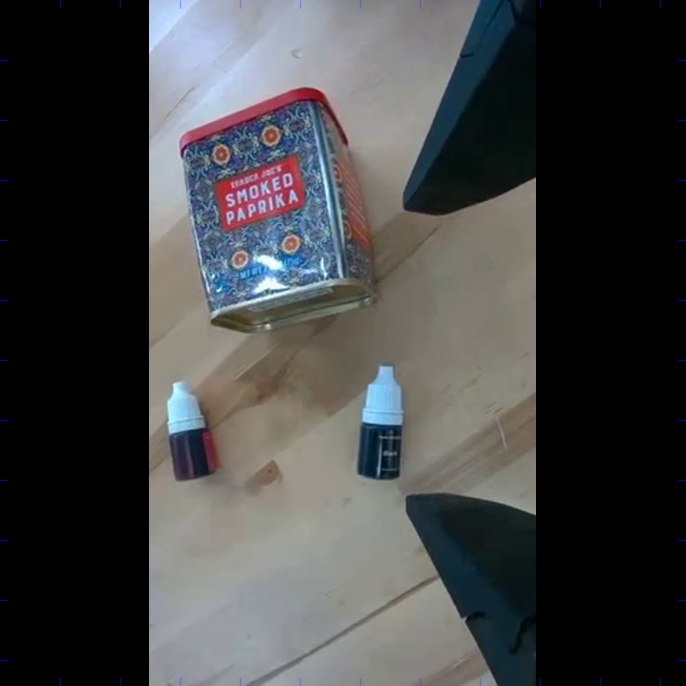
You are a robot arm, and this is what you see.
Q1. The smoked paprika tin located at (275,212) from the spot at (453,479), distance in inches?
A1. Approximately 5.3 inches

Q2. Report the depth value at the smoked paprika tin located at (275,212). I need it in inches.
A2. Approximately 7.4 inches

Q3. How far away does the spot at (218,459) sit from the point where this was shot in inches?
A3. Approximately 9.2 inches

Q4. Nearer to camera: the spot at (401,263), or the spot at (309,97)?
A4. The spot at (309,97)

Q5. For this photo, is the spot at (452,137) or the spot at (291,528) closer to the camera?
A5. The spot at (452,137)

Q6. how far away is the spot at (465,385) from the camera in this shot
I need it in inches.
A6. Approximately 7.9 inches

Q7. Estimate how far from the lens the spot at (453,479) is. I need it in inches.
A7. Approximately 7.8 inches

